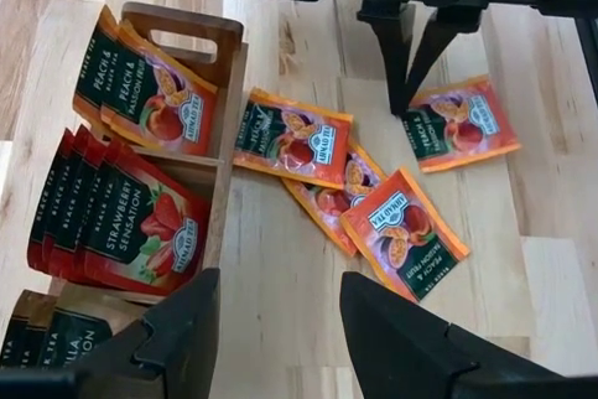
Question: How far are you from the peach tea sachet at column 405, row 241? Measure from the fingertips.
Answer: 18.1 centimeters

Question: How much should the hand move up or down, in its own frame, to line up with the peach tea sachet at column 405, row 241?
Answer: down: 4.8 centimeters

